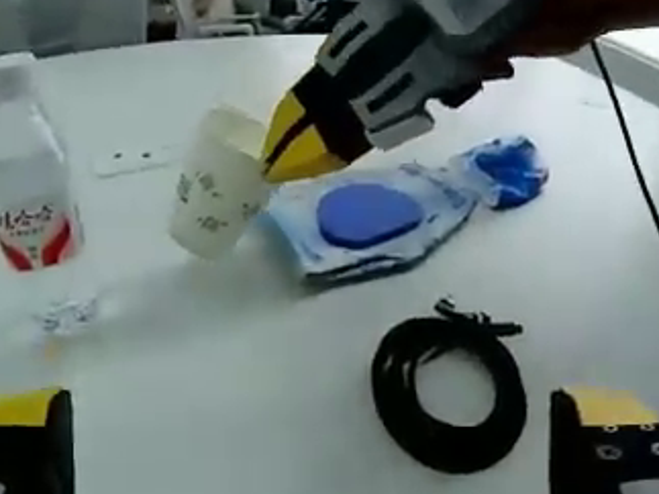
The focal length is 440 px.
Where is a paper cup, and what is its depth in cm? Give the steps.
Location: (217, 188)
Edge pixels: (182, 171), (268, 198)
Size in the image = √((268 - 182)² + (198 - 171)²) = 90 px
Physical size ≈ 6.3 cm
Depth = focal length · physical size / size in the image = 440 · 6.3 / 90 = 30.8 cm
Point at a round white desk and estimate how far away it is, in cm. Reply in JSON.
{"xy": [211, 492], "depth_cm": 18.0}
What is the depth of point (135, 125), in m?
0.521
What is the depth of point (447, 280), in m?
0.335
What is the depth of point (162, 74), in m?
0.702
